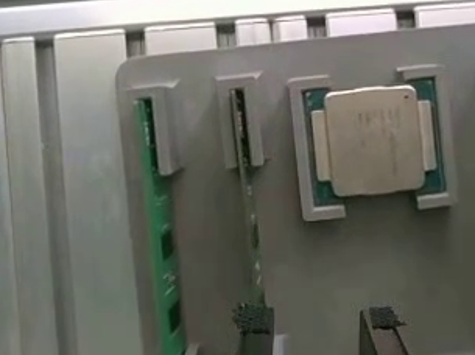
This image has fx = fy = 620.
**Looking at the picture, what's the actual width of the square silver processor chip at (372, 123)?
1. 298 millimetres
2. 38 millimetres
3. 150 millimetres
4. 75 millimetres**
2

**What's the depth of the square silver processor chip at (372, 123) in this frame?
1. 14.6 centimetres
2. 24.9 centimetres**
2

